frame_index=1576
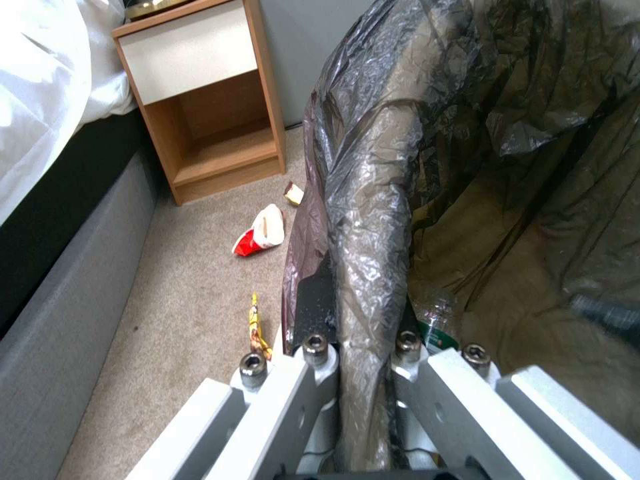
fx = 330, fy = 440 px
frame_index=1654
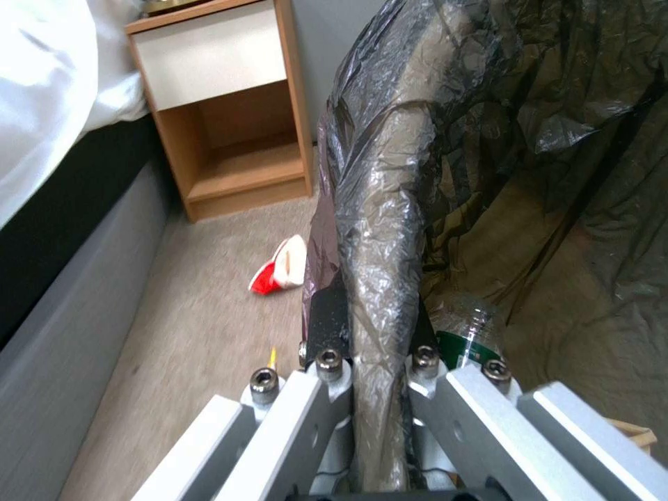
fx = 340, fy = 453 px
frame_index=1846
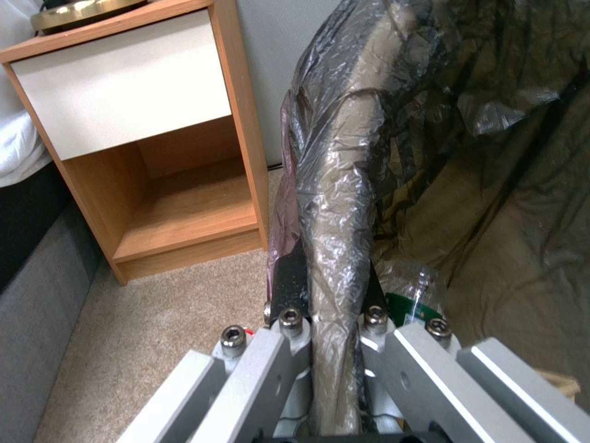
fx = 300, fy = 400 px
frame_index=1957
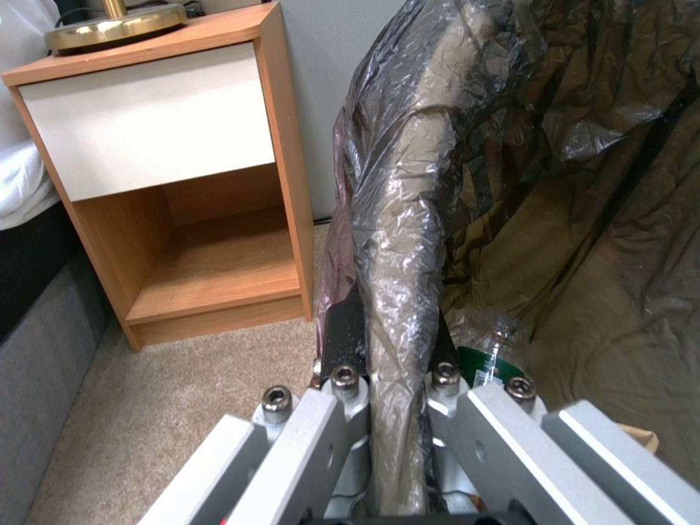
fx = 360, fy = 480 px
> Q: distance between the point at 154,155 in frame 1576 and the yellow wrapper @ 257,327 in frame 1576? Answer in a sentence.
It comes to 72.0 cm.
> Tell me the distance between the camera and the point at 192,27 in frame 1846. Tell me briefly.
Depth: 48.5 cm.
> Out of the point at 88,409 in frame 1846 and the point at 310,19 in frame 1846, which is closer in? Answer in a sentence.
That would be the point at 88,409 in frame 1846.
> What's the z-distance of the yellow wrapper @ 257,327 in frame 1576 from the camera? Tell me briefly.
Roughly 66.1 cm.
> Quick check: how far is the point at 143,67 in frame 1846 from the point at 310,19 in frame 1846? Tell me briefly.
Roughly 44.2 cm in a straight line.
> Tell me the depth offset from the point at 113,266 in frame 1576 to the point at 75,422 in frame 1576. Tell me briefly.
Around -13.6 cm, I think.
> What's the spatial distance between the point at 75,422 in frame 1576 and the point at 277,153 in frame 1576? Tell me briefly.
roughly 75.1 cm
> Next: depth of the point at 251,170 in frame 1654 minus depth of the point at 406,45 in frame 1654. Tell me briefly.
93.8 cm behind.
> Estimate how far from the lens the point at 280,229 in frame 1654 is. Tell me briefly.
Close to 93.0 cm.
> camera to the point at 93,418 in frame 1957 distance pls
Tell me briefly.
About 64.5 cm from the camera.
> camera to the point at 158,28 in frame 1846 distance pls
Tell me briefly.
About 48.1 cm.
